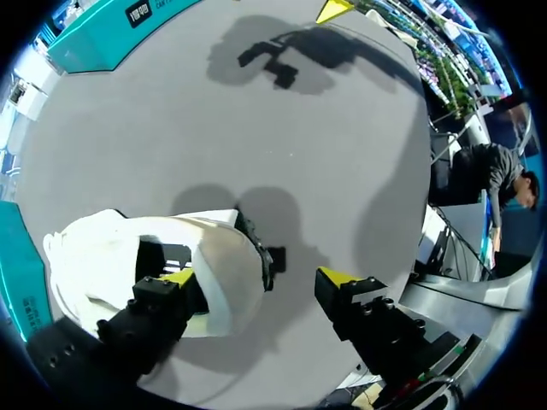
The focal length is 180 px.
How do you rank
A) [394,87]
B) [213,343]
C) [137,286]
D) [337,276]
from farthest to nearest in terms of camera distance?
1. [394,87]
2. [213,343]
3. [337,276]
4. [137,286]

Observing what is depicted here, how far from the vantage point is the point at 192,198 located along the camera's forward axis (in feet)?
0.58

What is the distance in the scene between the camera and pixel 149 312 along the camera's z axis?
0.05 meters

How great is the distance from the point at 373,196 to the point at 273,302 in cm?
18.1

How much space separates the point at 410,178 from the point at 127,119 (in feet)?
1.40

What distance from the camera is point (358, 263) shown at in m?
0.20

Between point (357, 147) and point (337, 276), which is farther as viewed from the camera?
point (357, 147)

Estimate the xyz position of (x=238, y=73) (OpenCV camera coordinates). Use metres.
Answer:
(-0.038, -0.175, 0.194)

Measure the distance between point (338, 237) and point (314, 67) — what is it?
0.25 metres

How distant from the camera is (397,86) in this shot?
239 mm

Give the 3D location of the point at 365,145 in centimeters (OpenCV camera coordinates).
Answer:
(13.3, -8.0, 21.1)

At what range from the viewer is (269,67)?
201 millimetres

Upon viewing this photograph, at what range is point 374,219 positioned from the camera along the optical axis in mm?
205

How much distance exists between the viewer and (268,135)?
193mm

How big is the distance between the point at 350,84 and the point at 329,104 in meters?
0.07

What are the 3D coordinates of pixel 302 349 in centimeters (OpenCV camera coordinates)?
(4.8, 19.4, 18.0)

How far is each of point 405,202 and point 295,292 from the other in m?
0.21

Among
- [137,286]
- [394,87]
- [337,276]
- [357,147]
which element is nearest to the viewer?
[137,286]

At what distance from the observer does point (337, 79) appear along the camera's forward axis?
215 millimetres

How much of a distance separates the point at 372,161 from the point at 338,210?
3.51 inches

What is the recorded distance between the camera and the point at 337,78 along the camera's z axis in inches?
8.48

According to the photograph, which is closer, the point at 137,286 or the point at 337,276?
the point at 137,286

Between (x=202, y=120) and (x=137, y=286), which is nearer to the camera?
(x=137, y=286)
